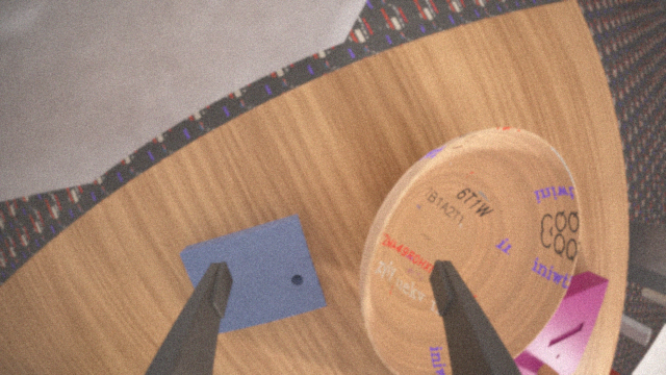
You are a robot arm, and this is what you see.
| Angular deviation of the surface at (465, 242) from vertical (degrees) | 90 |
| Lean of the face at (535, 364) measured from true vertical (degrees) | 89 |
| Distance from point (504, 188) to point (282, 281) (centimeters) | 14.1 |
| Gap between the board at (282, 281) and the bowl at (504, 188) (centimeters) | 2.9 |
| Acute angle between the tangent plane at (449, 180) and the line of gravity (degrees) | 46 |
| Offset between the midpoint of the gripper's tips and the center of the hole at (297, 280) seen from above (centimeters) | 2.3 |
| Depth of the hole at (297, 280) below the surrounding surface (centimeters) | 1.0 |
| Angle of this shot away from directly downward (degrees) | 11 |
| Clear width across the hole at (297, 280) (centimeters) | 0.7 |
